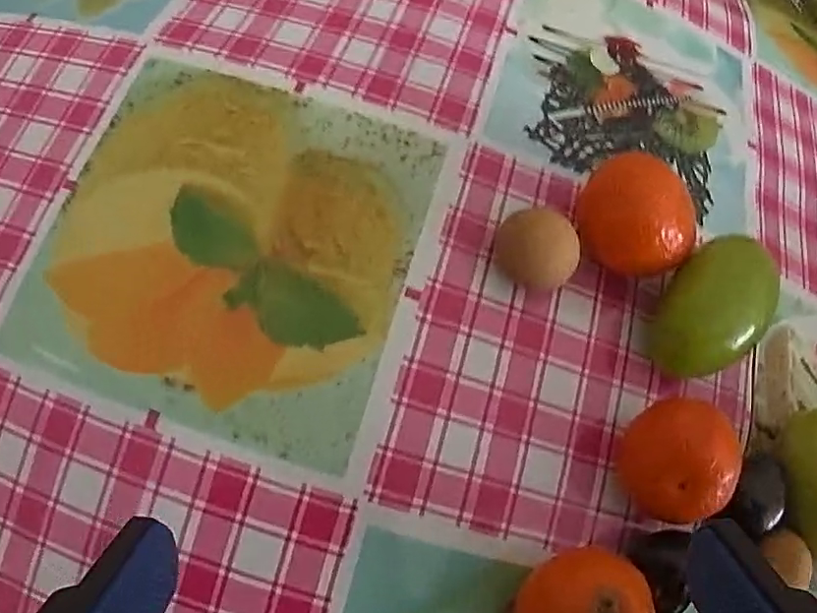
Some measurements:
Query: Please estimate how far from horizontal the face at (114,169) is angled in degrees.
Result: 0
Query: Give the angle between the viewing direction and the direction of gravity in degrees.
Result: 22
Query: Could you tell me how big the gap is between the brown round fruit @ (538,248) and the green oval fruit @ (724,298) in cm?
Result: 3
